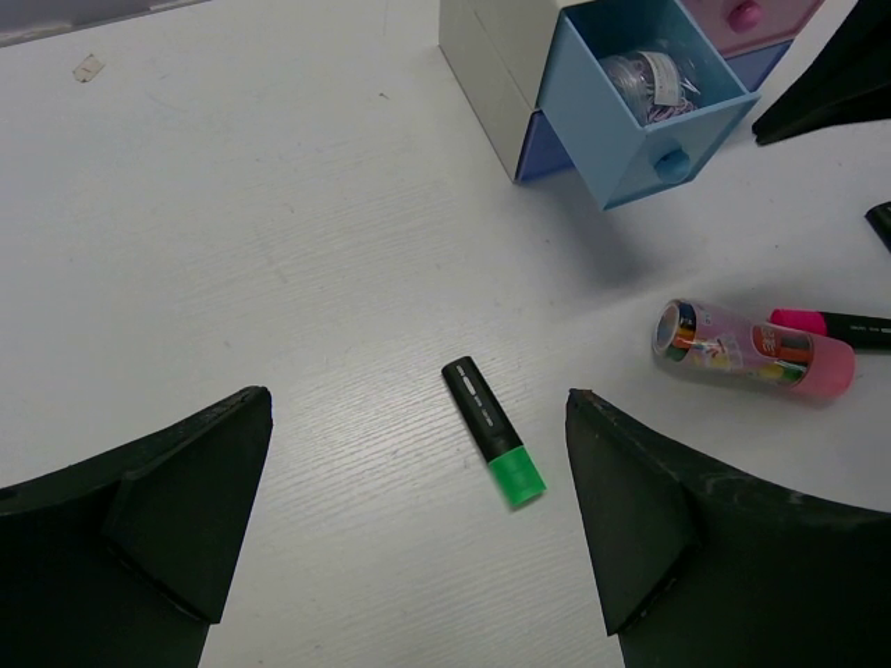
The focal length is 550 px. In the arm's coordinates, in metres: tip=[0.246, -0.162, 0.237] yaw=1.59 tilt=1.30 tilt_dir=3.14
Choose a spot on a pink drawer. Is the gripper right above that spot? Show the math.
Pink drawer: pixel (741, 27)
Where the gripper would land: (405, 504)
Gap right in the picture: about 0.221 m
Gap up in the picture: about 0.300 m
Picture right, in the arm's axes = (cos(yaw), sin(yaw)) = (cos(1.59), sin(1.59)) = (-0.019, 1.000)
Picture up, in the arm's axes = (-sin(yaw), cos(yaw)) = (-1.000, -0.019)
Move = gap right * picture right + gap up * picture up = 0.221 * (-0.019, 1.000) + 0.300 * (-1.000, -0.019) = (-0.304, 0.215) m
New position = tip + move = (0.246, -0.162) + (-0.304, 0.215) = (-0.058, 0.053) m
Distance to move = sqrt((-0.304)^2 + 0.215^2) = 0.372 m
Lined up (within 0.02 m)? 0.372 >= 0.02, so no
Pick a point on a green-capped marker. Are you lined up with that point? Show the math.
Green-capped marker: pixel (511, 466)
Where the gripper would land: (405, 504)
Gap right in the picture: about 0.068 m
Gap up in the picture: about 0.023 m
Picture right, in the arm's axes = (cos(yaw), sin(yaw)) = (cos(1.59), sin(1.59)) = (-0.019, 1.000)
Picture up, in the arm's axes = (-sin(yaw), cos(yaw)) = (-1.000, -0.019)
Move = gap right * picture right + gap up * picture up = 0.068 * (-0.019, 1.000) + 0.023 * (-1.000, -0.019) = (-0.024, 0.068) m
New position = tip + move = (0.246, -0.162) + (-0.024, 0.068) = (0.222, -0.094) m
Distance to move = sqrt((-0.024)^2 + 0.068^2) = 0.072 m
Lined up (within 0.02 m)? 0.072 >= 0.02, so no
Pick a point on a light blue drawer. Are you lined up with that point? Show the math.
Light blue drawer: pixel (629, 160)
Where the gripper would land: (405, 504)
Gap right in the picture: about 0.119 m
Gap up in the picture: about 0.169 m
Picture right, in the arm's axes = (cos(yaw), sin(yaw)) = (cos(1.59), sin(1.59)) = (-0.019, 1.000)
Picture up, in the arm's axes = (-sin(yaw), cos(yaw)) = (-1.000, -0.019)
Move = gap right * picture right + gap up * picture up = 0.119 * (-0.019, 1.000) + 0.169 * (-1.000, -0.019) = (-0.171, 0.116) m
New position = tip + move = (0.246, -0.162) + (-0.171, 0.116) = (0.075, -0.046) m
Distance to move = sqrt((-0.171)^2 + 0.116^2) = 0.207 m
Lined up (within 0.02 m)? 0.207 >= 0.02, so no
